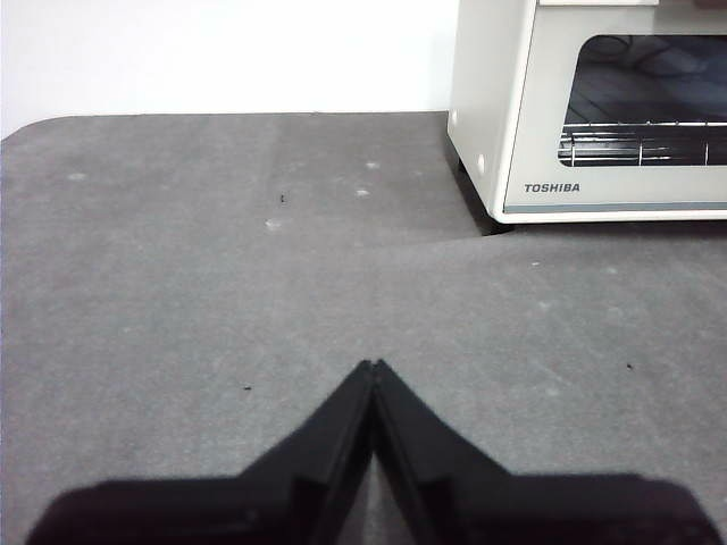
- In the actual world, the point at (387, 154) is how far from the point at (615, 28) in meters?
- About 0.282 m apart.
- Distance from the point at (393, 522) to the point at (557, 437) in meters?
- Close to 0.094 m.
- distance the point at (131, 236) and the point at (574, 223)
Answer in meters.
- 0.365 m
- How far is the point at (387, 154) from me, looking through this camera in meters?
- I'd estimate 0.571 m.
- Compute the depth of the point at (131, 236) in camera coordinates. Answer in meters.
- Roughly 0.415 m.
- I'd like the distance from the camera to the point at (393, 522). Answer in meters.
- The point at (393, 522) sits about 0.219 m away.
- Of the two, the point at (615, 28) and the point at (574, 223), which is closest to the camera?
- It's the point at (615, 28).
